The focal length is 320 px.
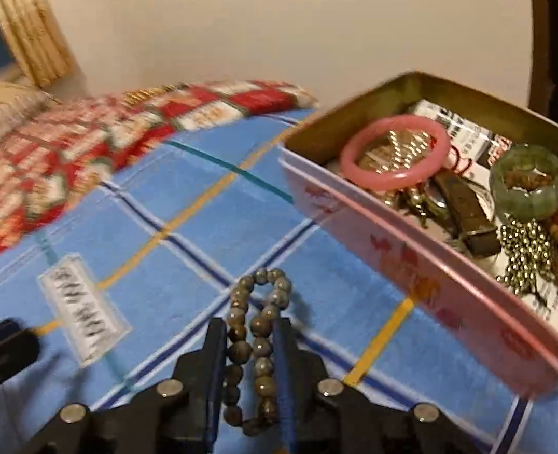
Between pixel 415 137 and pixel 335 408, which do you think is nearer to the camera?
pixel 335 408

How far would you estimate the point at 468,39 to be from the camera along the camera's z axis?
0.830 meters

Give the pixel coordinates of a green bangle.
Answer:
(529, 198)

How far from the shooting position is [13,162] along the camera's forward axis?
24.42 inches

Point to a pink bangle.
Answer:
(393,178)

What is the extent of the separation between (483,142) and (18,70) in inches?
91.89

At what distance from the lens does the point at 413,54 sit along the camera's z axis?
3.293 feet

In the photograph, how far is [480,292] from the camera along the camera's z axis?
103mm

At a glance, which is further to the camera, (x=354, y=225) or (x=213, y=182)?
(x=213, y=182)

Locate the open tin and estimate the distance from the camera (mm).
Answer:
(409, 277), 141 mm

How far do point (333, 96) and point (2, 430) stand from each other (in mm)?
1501

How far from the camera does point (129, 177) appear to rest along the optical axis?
273mm

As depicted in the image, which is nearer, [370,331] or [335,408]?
[335,408]

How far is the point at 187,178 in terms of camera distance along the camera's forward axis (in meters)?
0.254

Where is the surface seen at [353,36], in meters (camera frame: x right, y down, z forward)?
(0.319, -0.766, 1.091)

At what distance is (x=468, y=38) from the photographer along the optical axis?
2.726 ft

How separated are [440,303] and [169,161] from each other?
0.815 ft

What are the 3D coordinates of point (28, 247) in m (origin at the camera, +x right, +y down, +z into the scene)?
(-0.219, 0.014, 0.216)

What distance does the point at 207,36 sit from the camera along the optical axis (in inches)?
57.08

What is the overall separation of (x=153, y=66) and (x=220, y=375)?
2.225 meters

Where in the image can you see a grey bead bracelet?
(261, 349)
